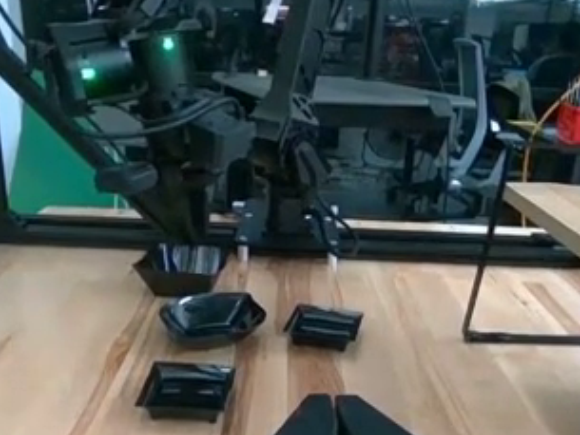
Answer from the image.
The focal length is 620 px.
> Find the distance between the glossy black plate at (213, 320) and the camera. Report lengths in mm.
514 millimeters
